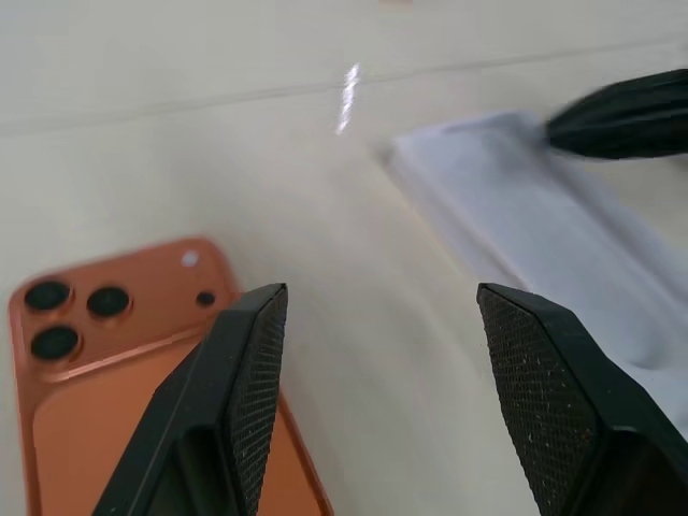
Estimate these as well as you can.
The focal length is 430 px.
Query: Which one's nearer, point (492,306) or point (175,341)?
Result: point (492,306)
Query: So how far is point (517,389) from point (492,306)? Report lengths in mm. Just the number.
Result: 20
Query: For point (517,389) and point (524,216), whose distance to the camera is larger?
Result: point (524,216)
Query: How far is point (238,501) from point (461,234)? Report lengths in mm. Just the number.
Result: 193
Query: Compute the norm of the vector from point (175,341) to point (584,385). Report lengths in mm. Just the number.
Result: 138
